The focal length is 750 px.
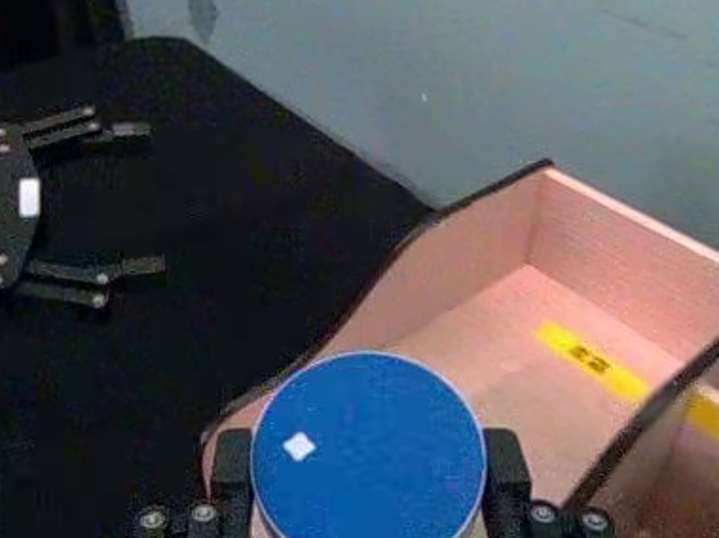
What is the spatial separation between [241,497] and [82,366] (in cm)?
31.3

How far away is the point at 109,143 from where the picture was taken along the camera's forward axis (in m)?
0.352

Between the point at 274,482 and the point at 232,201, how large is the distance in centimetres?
42.6

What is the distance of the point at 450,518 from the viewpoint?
146 mm

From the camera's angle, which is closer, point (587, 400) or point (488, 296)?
point (587, 400)

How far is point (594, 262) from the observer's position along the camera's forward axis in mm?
333

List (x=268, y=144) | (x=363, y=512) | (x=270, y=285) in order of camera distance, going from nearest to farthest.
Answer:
1. (x=363, y=512)
2. (x=270, y=285)
3. (x=268, y=144)

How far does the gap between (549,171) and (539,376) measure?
0.092 metres

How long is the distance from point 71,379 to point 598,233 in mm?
292

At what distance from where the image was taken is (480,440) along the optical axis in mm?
153

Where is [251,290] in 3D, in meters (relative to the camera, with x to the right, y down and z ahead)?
(-0.069, 0.014, 0.479)

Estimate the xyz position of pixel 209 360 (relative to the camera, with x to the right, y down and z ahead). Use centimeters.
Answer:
(-8.6, 5.3, 43.1)

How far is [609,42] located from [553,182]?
0.329 feet

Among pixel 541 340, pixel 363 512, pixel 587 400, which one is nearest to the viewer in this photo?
pixel 363 512

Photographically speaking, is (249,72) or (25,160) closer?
(25,160)

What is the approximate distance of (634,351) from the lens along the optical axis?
1.056 feet

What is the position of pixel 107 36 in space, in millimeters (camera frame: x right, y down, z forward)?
(-318, -293, 911)

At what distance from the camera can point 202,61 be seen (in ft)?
2.469

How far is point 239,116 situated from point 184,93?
74 mm

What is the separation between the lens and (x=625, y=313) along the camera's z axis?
0.331 meters

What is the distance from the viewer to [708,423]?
253 mm

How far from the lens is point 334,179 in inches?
22.84

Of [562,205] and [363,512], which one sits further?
[562,205]
